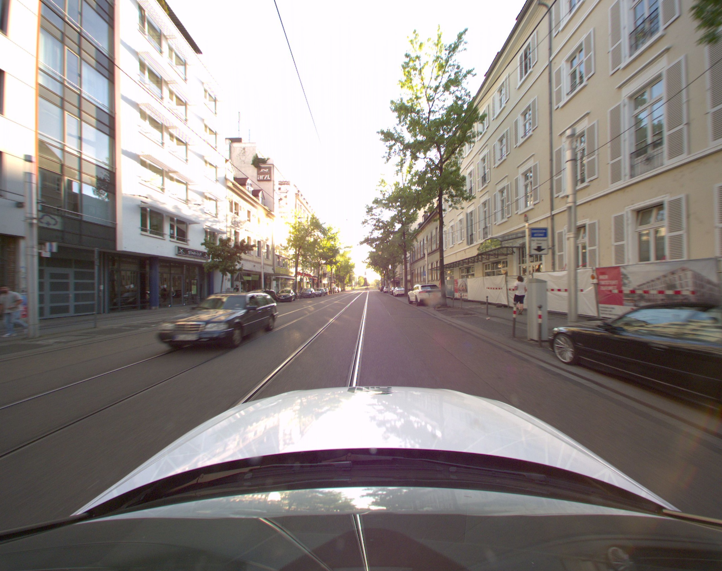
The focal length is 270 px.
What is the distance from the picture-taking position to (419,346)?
6.83 metres

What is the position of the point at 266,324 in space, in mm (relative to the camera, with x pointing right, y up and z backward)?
(-3411, -1375, -9296)

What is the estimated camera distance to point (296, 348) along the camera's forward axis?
22.4 feet

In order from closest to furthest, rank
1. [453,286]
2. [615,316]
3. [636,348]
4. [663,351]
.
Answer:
[663,351] < [636,348] < [615,316] < [453,286]

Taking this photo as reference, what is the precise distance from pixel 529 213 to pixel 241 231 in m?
26.9

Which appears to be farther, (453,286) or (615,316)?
(453,286)

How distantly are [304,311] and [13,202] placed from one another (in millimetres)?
12874

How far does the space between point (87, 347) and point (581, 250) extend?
705 inches

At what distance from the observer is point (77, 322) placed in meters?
12.3

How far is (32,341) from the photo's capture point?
831cm

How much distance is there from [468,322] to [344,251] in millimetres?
62176

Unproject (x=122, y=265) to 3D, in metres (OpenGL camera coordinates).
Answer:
(-15.19, 1.11, -16.86)

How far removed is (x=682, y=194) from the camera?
777 cm

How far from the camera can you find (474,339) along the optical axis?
775 cm

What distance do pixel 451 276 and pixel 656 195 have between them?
24.4 metres

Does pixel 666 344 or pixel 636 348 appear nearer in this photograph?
pixel 666 344

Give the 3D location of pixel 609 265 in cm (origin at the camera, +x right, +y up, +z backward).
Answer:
(923, 69, -1024)

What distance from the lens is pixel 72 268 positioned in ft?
46.1

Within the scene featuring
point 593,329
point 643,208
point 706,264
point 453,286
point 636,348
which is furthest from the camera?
point 453,286

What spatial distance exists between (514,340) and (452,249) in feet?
76.1

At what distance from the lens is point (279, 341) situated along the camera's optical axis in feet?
25.2

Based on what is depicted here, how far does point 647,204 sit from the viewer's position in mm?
8892

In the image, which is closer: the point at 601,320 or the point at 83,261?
the point at 601,320
